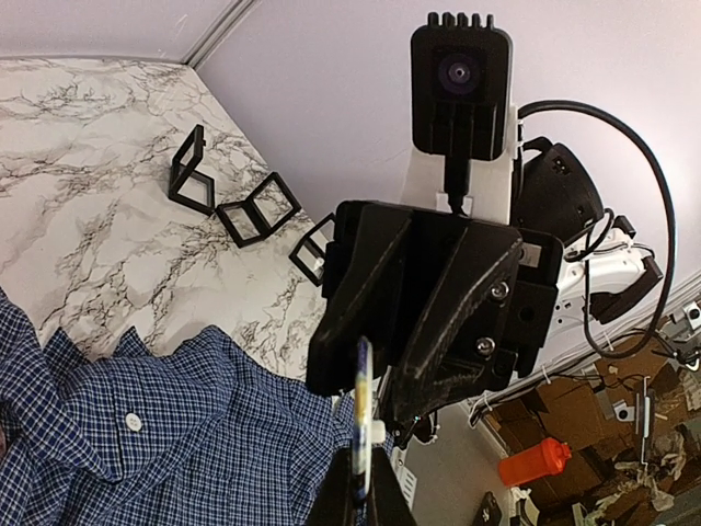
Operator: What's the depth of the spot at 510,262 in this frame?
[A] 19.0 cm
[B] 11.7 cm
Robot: B
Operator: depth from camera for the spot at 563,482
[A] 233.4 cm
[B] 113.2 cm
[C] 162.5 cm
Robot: A
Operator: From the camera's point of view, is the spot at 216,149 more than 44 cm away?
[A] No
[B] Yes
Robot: B
